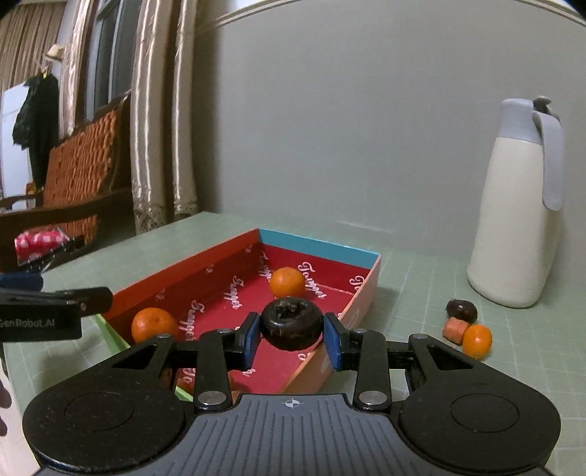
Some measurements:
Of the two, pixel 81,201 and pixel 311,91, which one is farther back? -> Pixel 81,201
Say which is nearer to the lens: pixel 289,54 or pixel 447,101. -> Pixel 447,101
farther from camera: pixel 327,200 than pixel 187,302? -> Yes
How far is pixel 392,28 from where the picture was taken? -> 354 mm
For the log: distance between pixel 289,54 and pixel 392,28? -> 228 mm
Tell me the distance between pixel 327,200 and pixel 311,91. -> 230 mm
